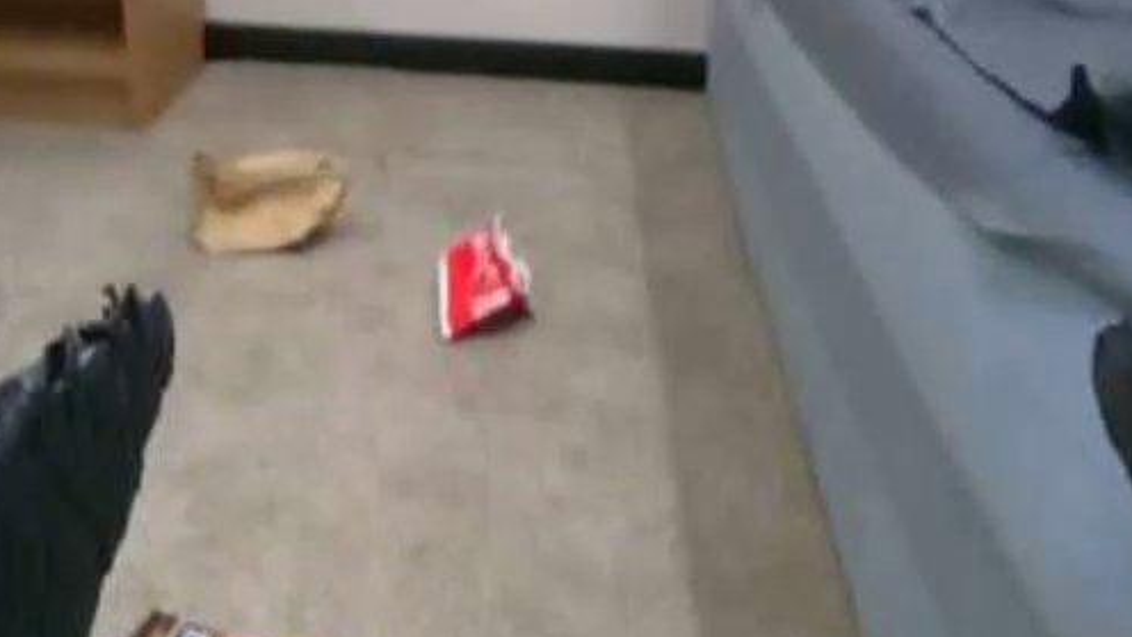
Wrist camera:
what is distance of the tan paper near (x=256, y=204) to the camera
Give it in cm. 125.5
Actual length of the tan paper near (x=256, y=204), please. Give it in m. 0.166
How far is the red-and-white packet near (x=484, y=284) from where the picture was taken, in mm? 1133
